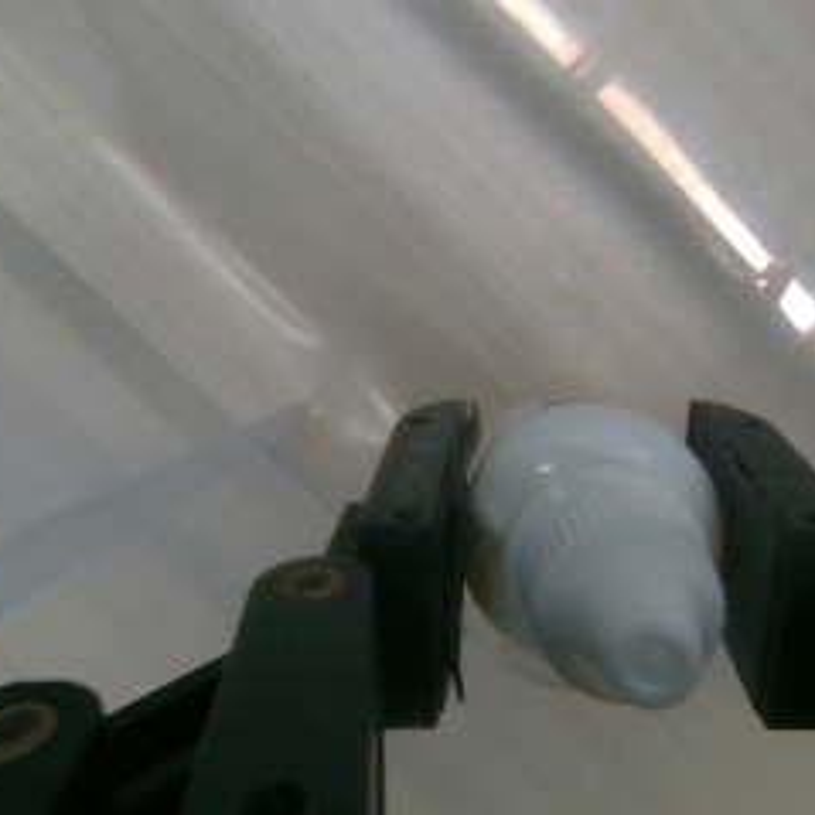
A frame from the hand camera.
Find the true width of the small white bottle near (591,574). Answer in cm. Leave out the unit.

2.6

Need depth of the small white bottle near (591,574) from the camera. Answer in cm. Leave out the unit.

7.0

